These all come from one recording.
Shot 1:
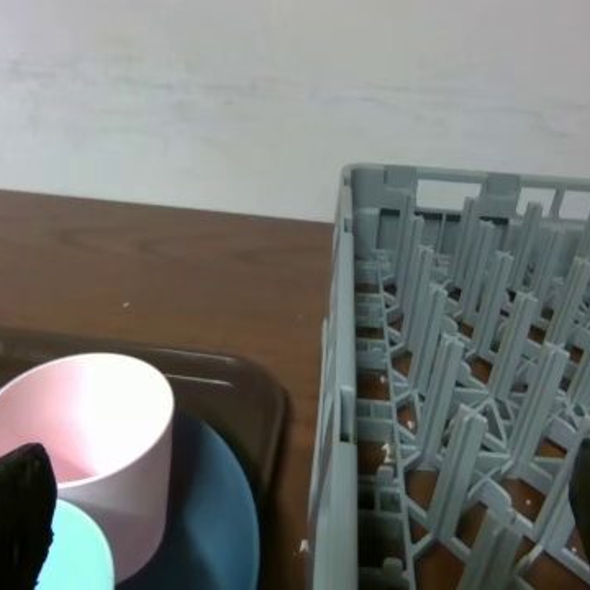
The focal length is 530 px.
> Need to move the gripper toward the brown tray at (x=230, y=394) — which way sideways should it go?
left
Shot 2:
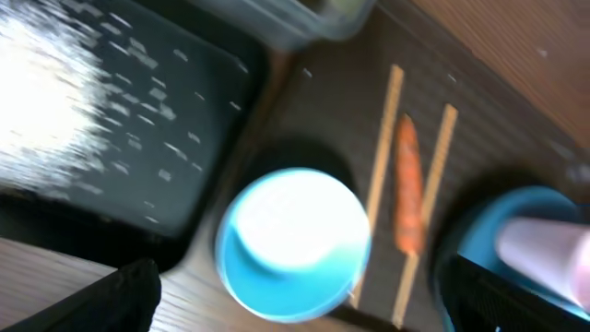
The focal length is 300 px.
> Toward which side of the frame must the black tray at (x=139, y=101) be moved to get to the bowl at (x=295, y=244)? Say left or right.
right
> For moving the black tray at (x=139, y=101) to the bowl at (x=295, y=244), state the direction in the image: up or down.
down
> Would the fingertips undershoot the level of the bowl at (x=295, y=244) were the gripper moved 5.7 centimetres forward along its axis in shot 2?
yes
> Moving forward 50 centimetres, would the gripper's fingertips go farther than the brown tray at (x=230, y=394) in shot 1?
yes
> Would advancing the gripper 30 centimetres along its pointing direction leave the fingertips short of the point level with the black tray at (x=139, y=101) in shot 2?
no
